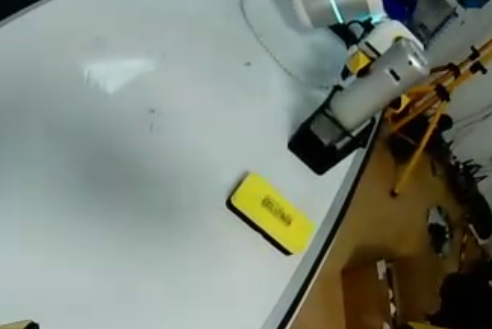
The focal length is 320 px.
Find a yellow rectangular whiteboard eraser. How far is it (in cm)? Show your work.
Location: (253, 202)
Endpoints: (237, 185), (308, 245)
Apparent span = sqrt((308 - 237)^2 + (245 - 185)^2) = 93 px
Actual span ≈ 11.6 cm
Distance = focal length * actual span / apparent span = 320 * 11.6 / 93 = 39.9 cm
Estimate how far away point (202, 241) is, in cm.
36.2
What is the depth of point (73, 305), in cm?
28.3
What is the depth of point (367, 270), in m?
1.231
